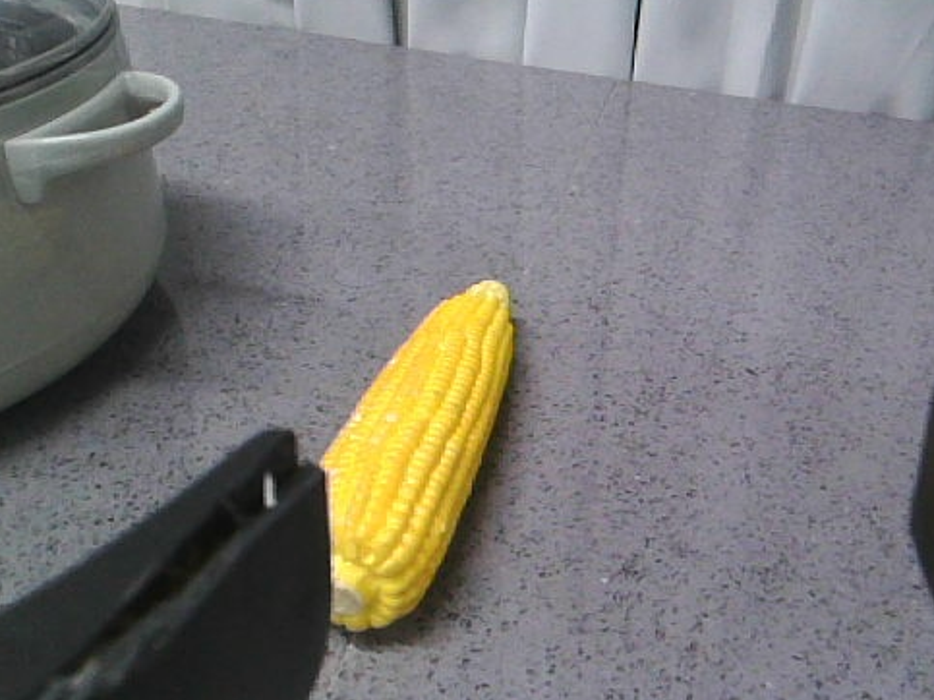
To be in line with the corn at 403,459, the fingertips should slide 69 millimetres to the left.
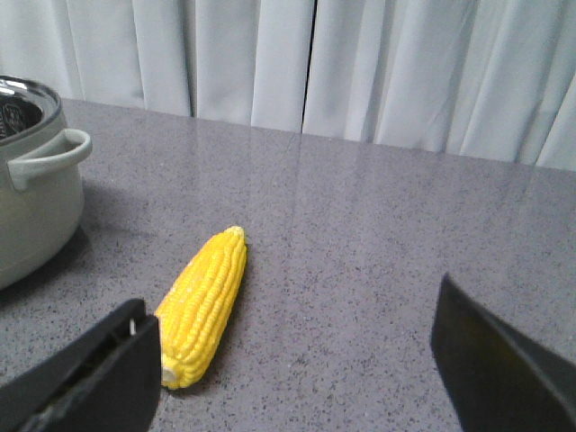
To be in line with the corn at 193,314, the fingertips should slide 69 millimetres to the left.
